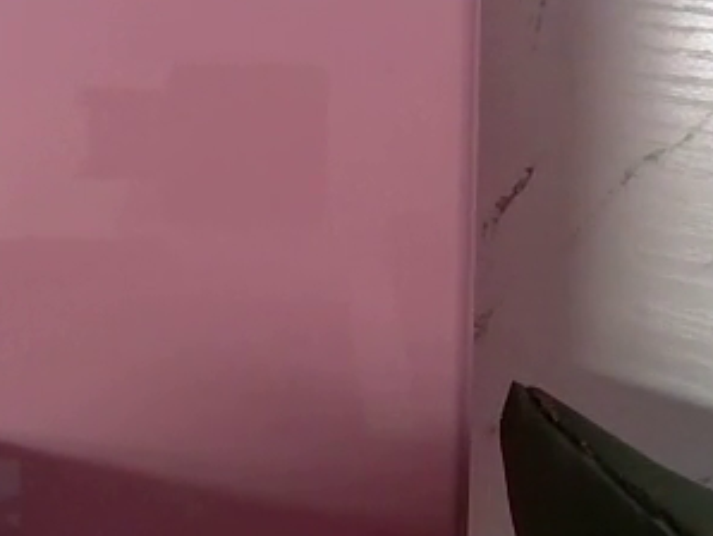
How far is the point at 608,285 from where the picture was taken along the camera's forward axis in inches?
6.76

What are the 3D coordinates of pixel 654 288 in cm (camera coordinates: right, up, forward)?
(5.2, -0.4, 16.8)

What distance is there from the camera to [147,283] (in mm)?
118

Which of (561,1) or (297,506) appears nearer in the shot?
(297,506)

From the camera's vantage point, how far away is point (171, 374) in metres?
0.120

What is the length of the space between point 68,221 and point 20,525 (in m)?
0.041

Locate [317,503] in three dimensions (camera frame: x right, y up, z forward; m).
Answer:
(-0.005, -0.031, 0.124)

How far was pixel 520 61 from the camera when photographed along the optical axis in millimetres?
175

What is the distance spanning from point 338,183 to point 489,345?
7.6 cm

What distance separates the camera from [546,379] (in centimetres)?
18.0

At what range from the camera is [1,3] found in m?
0.112

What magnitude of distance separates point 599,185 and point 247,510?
0.289ft

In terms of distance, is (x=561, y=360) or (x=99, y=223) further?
(x=561, y=360)

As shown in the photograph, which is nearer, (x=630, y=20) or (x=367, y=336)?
(x=367, y=336)

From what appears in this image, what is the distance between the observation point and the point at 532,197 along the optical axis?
0.581 feet

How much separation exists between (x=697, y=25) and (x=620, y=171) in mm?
27

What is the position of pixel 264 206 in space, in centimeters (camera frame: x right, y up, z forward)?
(-1.2, 0.8, 11.9)

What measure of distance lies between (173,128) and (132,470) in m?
0.045

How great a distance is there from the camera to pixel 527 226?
0.178m

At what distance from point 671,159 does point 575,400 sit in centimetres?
4.7

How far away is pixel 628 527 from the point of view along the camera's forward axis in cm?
10.0
